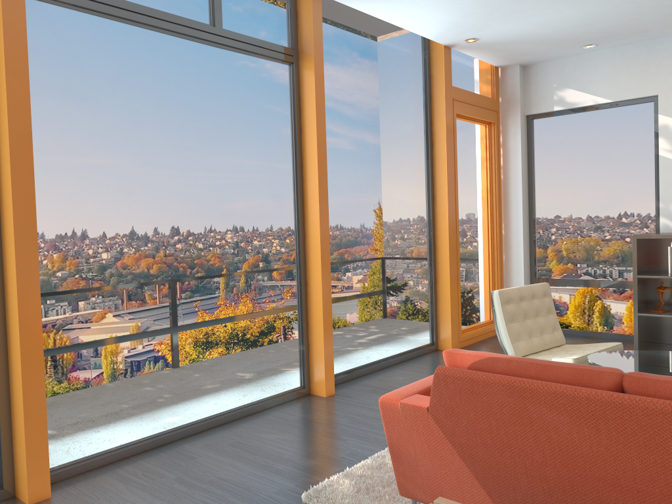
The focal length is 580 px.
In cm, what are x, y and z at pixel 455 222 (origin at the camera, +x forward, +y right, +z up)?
(611, 125, 26)

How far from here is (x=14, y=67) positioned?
2.86m

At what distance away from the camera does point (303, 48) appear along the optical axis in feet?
14.9

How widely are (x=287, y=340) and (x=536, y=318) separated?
193 cm

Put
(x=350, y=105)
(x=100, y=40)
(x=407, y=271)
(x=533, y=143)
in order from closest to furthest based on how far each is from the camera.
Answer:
(x=100, y=40)
(x=350, y=105)
(x=407, y=271)
(x=533, y=143)

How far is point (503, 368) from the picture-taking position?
6.86 feet

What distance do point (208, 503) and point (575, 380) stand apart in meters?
1.89

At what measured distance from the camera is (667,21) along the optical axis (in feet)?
17.9

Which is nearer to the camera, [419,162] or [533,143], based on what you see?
[419,162]

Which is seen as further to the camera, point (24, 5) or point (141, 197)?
point (141, 197)

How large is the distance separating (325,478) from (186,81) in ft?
8.55

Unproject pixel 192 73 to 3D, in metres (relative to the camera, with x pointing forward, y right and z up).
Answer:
(3.87, -0.95, 1.16)

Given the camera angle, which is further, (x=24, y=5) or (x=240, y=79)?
(x=240, y=79)

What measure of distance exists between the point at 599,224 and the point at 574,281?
70 cm

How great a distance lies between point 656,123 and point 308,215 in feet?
12.9

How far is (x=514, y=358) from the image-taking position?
82.5 inches

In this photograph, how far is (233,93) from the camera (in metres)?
4.13

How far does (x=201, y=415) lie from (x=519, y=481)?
2445 mm

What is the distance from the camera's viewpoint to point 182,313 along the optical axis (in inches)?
150

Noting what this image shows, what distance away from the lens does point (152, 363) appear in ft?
12.0

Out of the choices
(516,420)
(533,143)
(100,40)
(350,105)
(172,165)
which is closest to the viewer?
(516,420)

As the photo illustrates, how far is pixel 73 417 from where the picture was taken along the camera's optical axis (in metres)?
3.27

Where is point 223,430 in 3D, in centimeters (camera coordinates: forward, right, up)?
(390, -75, -123)
